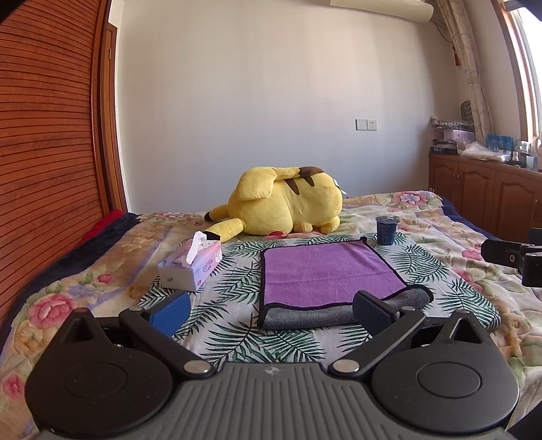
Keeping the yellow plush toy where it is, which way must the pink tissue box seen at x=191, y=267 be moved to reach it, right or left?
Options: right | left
right
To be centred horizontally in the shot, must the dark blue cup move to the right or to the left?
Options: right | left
left
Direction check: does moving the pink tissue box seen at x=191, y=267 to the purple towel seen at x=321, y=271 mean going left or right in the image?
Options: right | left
right
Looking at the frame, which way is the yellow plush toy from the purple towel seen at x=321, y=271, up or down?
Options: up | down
up
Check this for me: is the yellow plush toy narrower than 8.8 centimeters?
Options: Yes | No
No
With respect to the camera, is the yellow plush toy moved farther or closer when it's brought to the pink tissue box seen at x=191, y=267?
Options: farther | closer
closer
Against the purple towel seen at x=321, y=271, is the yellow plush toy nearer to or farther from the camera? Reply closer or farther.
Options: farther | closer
farther
